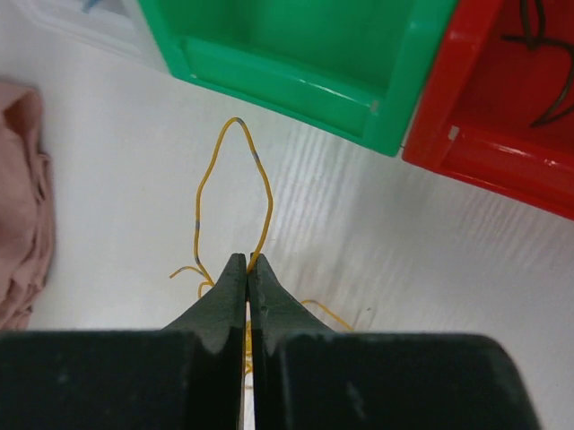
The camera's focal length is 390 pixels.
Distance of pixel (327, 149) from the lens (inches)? Approximately 8.2 inches.
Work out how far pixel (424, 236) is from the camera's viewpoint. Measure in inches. 7.9 inches.
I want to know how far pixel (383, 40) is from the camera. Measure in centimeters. About 18.7 centimeters from the camera.
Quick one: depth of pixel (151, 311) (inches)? Close to 10.9 inches.
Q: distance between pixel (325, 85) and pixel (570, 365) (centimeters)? Around 17.1 centimeters, point to point.
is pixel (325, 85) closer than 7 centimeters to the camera no
